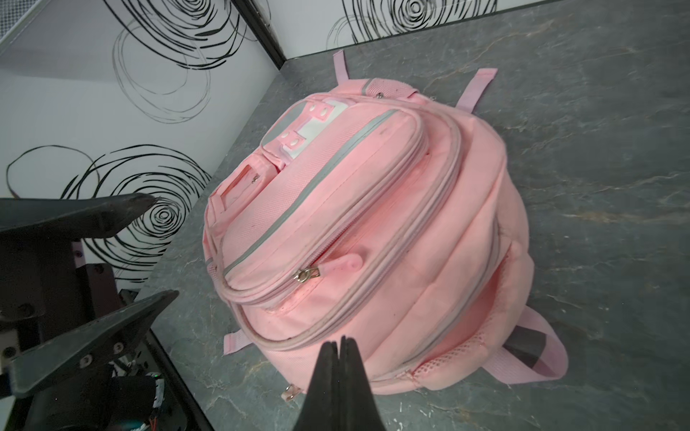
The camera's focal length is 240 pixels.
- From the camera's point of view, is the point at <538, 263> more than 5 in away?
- yes
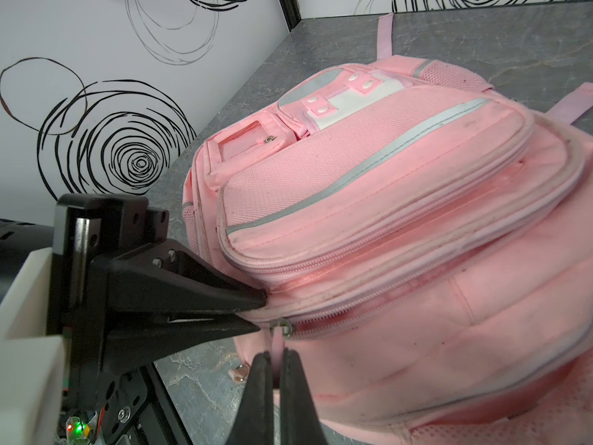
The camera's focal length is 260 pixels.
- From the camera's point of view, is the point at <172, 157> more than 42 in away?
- no
